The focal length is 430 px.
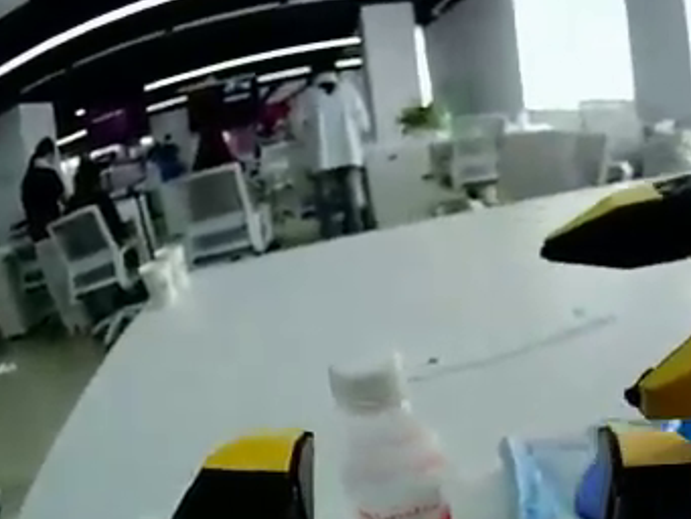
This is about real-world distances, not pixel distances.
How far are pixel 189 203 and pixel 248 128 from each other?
1.01 meters

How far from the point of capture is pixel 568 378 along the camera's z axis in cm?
37.5

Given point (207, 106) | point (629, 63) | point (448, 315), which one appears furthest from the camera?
point (207, 106)

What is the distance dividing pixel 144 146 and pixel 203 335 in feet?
9.95

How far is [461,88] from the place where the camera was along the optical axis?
5.25 m

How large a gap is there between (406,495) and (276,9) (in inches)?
222.94

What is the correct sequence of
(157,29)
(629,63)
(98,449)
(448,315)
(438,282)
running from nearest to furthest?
(98,449)
(448,315)
(438,282)
(629,63)
(157,29)

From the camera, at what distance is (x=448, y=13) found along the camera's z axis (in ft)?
16.51

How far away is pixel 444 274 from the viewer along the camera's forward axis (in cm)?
68.9

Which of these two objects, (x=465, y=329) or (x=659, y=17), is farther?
(x=659, y=17)

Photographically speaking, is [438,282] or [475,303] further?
[438,282]

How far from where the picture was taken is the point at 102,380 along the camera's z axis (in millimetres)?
573

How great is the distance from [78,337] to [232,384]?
3.05 metres

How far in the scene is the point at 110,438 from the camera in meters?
0.43

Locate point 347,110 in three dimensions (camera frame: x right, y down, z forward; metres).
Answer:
(-0.013, -0.947, 2.650)

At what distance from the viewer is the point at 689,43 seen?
69.47 inches

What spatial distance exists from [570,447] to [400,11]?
5830 mm

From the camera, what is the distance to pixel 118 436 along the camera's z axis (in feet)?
1.43

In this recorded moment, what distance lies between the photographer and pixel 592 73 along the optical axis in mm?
2896

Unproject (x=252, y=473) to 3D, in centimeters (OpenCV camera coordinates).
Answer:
(-2.3, 4.7, 8.7)

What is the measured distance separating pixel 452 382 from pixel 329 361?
6.34 inches

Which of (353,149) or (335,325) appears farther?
(353,149)

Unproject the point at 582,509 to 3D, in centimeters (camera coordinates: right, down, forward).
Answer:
(14.9, 17.3, 22.2)
